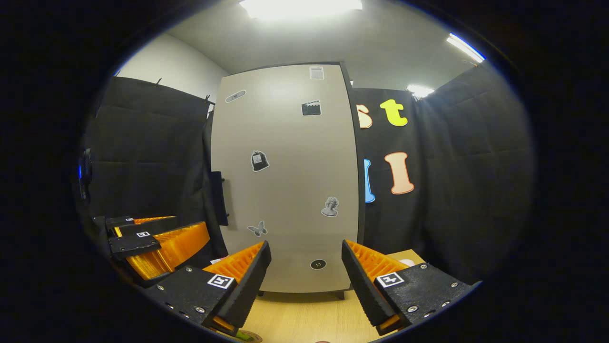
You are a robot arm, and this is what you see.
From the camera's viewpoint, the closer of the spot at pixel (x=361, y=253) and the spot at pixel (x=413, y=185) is the spot at pixel (x=361, y=253).
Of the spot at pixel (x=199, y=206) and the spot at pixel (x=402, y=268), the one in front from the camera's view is the spot at pixel (x=402, y=268).
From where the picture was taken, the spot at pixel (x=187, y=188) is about 73.7 cm away.
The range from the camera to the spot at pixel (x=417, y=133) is 83.4 cm.
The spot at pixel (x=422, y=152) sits 80.4 cm from the camera.
